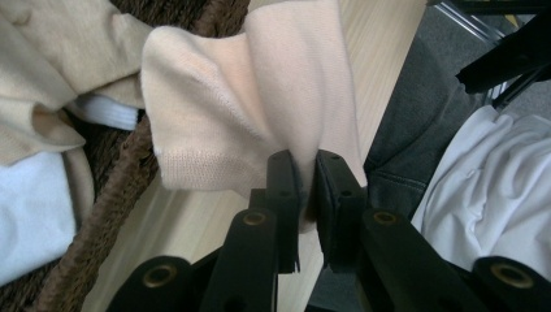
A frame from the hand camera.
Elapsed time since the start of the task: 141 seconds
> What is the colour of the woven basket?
The woven basket is dark brown.
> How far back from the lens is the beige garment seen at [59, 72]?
18.3 cm.
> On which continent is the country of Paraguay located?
South America
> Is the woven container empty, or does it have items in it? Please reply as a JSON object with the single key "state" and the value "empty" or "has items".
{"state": "has items"}
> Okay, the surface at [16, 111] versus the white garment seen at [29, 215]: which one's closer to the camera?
The surface at [16, 111].
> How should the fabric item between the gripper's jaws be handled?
It should be held gently but securely, without pulling hard, so that the knit is not stretched or snagged.
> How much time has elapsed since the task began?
141 seconds
